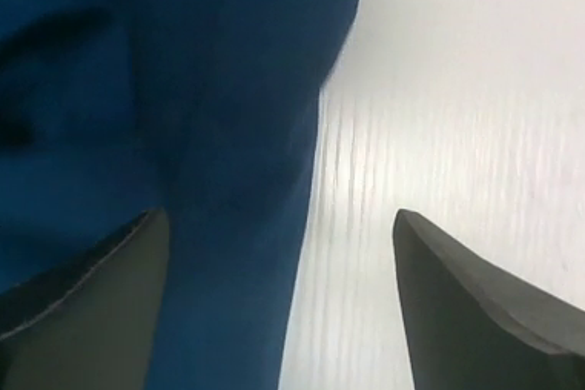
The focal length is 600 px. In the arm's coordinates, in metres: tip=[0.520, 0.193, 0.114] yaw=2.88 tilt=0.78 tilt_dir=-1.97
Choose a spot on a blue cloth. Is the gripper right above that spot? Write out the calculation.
Blue cloth: at (66, 26)
Spot straight below the gripper: (250, 182)
Gap right in the image ≈ -0.064 m
Gap up in the image ≈ 0.056 m
Image right, in the arm's axes = (cos(yaw), sin(yaw)) = (cos(2.88), sin(2.88)) = (-0.966, 0.259)
Image up, in the arm's axes = (-sin(yaw), cos(yaw)) = (-0.259, -0.966)
Move = gap right * image right + gap up * image up = -0.064 * (-0.966, 0.259) + 0.056 * (-0.259, -0.966) = (0.047, -0.071) m
New position = tip + move = (0.520, 0.193) + (0.047, -0.071) = (0.567, 0.122) m
Distance to move = sqrt(0.047^2 + (-0.071)^2) = 0.085 m
Lined up (within 0.02 m)? 0.085 >= 0.02, so no
